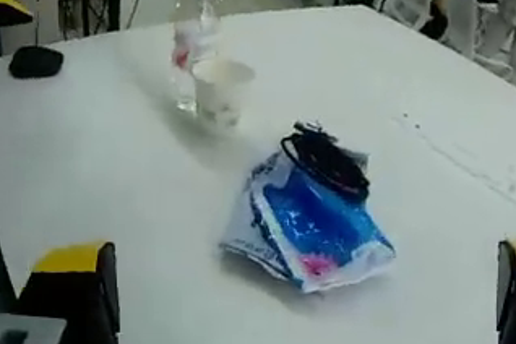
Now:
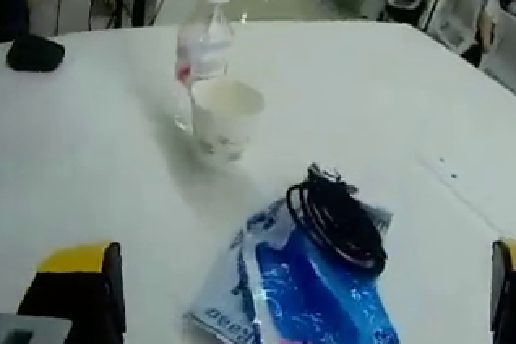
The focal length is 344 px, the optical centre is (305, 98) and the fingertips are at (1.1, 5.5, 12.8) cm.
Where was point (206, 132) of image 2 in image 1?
[209, 102]
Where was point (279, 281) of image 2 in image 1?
[287, 211]
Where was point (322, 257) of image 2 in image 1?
[319, 185]
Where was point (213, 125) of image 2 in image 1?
[215, 96]
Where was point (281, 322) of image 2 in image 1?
[295, 241]
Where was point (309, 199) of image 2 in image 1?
[300, 145]
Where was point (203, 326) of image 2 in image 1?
[235, 251]
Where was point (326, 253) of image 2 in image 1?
[323, 183]
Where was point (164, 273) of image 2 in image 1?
[192, 221]
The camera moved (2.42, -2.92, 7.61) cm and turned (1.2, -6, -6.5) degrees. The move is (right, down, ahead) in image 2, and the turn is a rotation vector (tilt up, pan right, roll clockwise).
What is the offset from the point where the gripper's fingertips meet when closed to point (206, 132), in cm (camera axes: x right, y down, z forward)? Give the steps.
Match in image 1: (209, 102)
Lens distortion: small
With the camera's turn undone = (209, 102) rotated by (-1.2, 6, 6.5) degrees = (247, 100)
Disparity in x = 247 - 206 = 41 px
Pixels from centre = 247 - 305 = -58 px
Depth = (focal length * move right - pixels from centre * move ahead) / disparity = (344 * 2.42 - (-58) * 7.61) / 41 = (832.48 - (-441.38)) / 41 = 1273.86 / 41 = 31.1 cm
Right of the camera ≈ -9.2 cm
Down from the camera ≈ 3.1 cm
From the fingertips = (right, down, depth) - fingertips = (-9.2, 3.1, 31.1) - (1.1, 5.5, 12.8) = (-10.3, -2.4, 18.3) cm
Would the fingertips close on that exact spot? no
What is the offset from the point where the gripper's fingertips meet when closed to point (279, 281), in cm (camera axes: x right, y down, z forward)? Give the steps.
Match in image 1: (287, 211)
Lens distortion: too large to triangulate
Depth ≈ 24.3 cm
Right of the camera ≈ -2.0 cm
Down from the camera ≈ 14.4 cm
From the fingertips = (right, down, depth) - fingertips = (-2.0, 14.4, 24.3) - (1.1, 5.5, 12.8) = (-3.1, 8.9, 11.5) cm
Would the fingertips close on that exact spot? no
